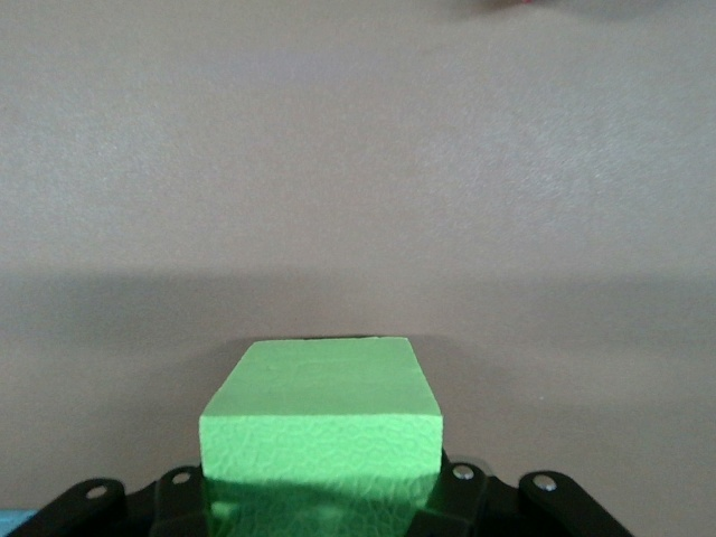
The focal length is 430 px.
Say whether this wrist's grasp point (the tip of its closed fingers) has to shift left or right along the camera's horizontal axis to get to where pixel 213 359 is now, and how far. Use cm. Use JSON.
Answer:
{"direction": "left", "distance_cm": 5.4}

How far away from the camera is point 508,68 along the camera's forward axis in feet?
0.579

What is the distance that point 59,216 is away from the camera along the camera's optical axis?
7.23 inches

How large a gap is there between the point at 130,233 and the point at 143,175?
25mm

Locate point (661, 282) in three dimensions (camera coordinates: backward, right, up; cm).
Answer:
(-18.4, 12.9, -0.5)

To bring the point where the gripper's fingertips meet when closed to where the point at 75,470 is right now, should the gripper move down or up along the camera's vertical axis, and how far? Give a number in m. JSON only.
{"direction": "down", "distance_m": 0.031}

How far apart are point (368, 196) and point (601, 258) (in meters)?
0.103

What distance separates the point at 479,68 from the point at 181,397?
0.189 metres

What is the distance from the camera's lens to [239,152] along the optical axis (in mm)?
181

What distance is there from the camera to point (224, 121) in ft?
0.588

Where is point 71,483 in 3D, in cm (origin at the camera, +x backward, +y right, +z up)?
(-19.5, -13.2, -9.7)

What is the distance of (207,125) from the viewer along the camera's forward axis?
0.589ft

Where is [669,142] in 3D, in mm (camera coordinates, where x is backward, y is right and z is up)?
(-179, 129, 53)

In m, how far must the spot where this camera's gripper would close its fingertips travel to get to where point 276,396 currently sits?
0.053

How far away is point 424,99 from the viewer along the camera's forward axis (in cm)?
17.8

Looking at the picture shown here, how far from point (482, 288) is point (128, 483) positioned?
182 mm

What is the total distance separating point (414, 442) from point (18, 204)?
0.190 metres

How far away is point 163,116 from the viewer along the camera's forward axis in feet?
0.588

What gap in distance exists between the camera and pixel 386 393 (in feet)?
0.398

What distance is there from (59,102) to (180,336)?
110 mm

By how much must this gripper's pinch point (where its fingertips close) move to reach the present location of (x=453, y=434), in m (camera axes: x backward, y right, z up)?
(-0.028, 0.052, -0.013)

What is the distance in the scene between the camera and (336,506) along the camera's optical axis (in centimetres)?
11.2
